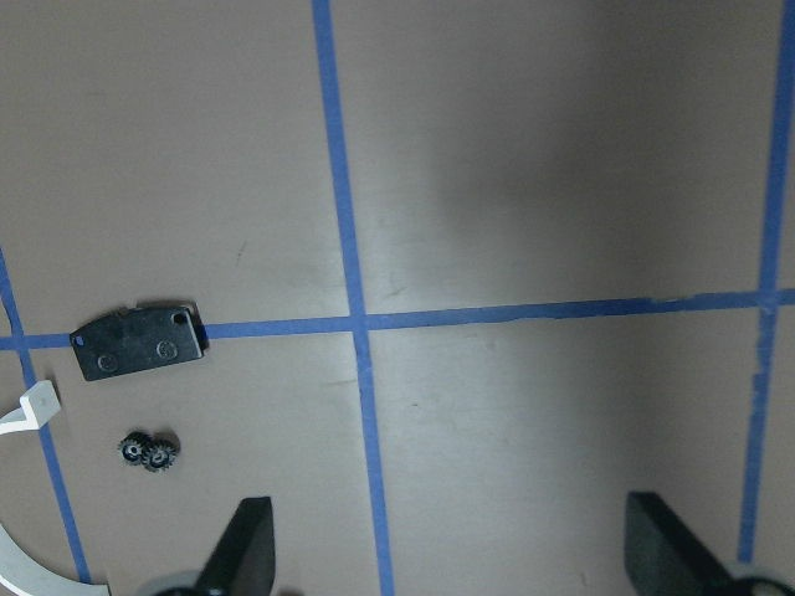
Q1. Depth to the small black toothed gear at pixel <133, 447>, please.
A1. 40.2cm.

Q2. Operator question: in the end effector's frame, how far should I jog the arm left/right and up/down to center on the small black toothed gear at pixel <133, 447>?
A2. Left by 20.1cm / down by 7.3cm.

